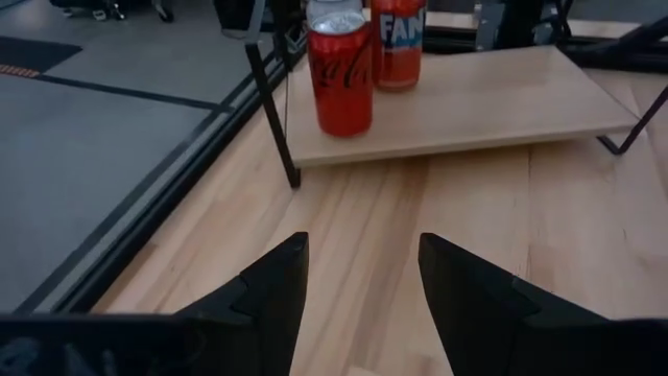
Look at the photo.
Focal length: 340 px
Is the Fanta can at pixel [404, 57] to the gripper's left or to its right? That's right.
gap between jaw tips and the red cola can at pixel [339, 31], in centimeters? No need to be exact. 26 centimeters from the fingertips.
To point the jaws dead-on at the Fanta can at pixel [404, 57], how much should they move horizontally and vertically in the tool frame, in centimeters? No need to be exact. To line the gripper up with the Fanta can at pixel [404, 57] in its own frame, it should move 7 centimeters right and 7 centimeters up.
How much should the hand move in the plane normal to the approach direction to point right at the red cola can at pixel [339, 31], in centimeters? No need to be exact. You'd move 1 centimeter to the left and 9 centimeters up.
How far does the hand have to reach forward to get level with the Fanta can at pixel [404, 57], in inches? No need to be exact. I'd say 14 inches.
